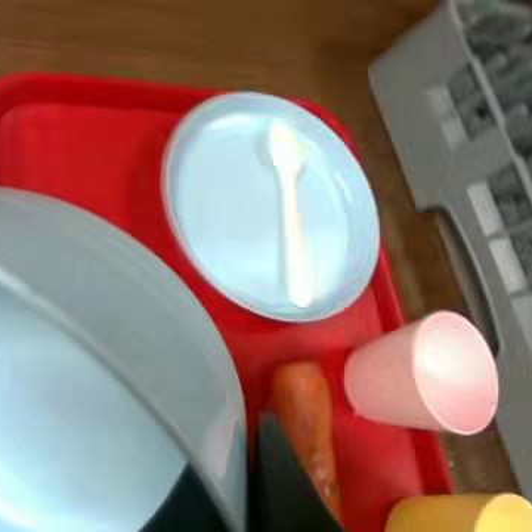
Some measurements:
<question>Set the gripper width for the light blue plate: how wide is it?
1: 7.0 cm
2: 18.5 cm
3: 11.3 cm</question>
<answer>2</answer>
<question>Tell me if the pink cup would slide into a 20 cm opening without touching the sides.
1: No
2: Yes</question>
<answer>2</answer>
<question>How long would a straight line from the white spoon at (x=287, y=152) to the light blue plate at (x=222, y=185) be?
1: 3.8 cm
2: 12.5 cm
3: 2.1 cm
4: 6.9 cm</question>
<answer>4</answer>
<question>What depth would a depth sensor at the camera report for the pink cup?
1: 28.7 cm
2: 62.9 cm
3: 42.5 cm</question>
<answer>1</answer>
